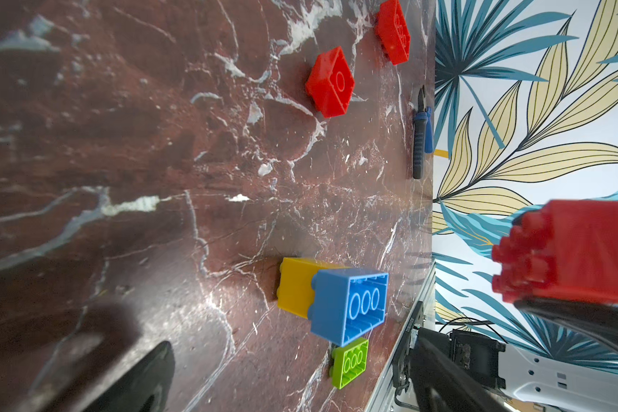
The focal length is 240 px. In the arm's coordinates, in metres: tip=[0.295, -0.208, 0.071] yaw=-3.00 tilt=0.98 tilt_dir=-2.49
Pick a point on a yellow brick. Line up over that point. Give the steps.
Yellow brick: pixel (298, 268)
Where the gripper would land: (210, 310)
Gap right in the image ~ 0.051 m
Gap up in the image ~ 0.014 m
Image right, in the arm's axes = (cos(yaw), sin(yaw)) = (cos(-3.00), sin(-3.00)) = (-0.990, -0.141)
Image up, in the arm's axes = (-sin(yaw), cos(yaw)) = (0.141, -0.990)
Move = gap right * image right + gap up * image up = 0.051 * (-0.990, -0.141) + 0.014 * (0.141, -0.990) = (-0.049, -0.021) m
Goal = tip + move = (0.295, -0.208) + (-0.049, -0.021) = (0.246, -0.229) m
Distance to move = sqrt((-0.049)**2 + (-0.021)**2) = 0.053 m
Lined up already (within 0.02 m)? 0.053 >= 0.02, so no
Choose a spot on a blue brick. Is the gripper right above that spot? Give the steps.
Blue brick: pixel (346, 311)
Where the gripper would land: (210, 310)
Gap right in the image ~ 0.036 m
Gap up in the image ~ 0.003 m
Image right, in the arm's axes = (cos(yaw), sin(yaw)) = (cos(-3.00), sin(-3.00)) = (-0.990, -0.141)
Image up, in the arm's axes = (-sin(yaw), cos(yaw)) = (0.141, -0.990)
Move = gap right * image right + gap up * image up = 0.036 * (-0.990, -0.141) + 0.003 * (0.141, -0.990) = (-0.035, -0.008) m
Goal = tip + move = (0.295, -0.208) + (-0.035, -0.008) = (0.260, -0.216) m
Distance to move = sqrt((-0.035)**2 + (-0.008)**2) = 0.036 m
Lined up (within 0.02 m)? 0.036 >= 0.02, so no
